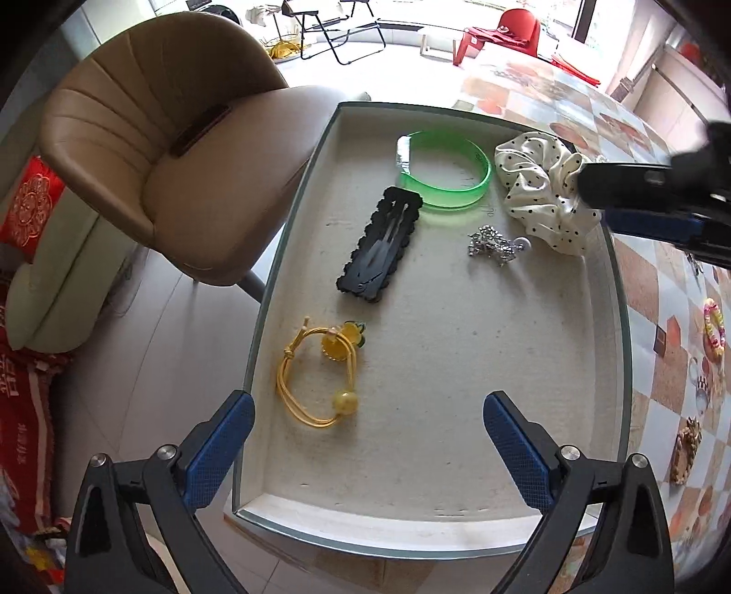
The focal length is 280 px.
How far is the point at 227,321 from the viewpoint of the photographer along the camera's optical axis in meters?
0.792

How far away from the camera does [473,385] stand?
5.76 inches

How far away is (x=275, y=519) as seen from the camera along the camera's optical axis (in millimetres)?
108

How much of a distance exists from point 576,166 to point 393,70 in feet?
5.468

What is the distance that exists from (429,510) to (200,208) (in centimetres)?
47.7

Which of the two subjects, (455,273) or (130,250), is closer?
(455,273)

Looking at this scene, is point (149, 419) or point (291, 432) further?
point (149, 419)

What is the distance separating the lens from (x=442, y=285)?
165mm

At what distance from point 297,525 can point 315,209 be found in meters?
0.190

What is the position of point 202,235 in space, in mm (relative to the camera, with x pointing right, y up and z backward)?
(-245, 114, -353)

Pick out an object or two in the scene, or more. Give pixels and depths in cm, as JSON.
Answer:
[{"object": "tan padded chair", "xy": [182, 168], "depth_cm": 41.4}]

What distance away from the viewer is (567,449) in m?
0.064

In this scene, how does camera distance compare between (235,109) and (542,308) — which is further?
(235,109)

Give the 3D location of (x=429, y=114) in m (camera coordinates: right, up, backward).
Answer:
(0.050, 0.162, -0.186)

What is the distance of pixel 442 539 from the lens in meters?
0.108

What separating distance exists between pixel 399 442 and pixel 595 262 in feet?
0.605

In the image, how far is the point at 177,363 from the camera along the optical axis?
2.505 feet

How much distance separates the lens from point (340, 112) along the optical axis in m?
0.190
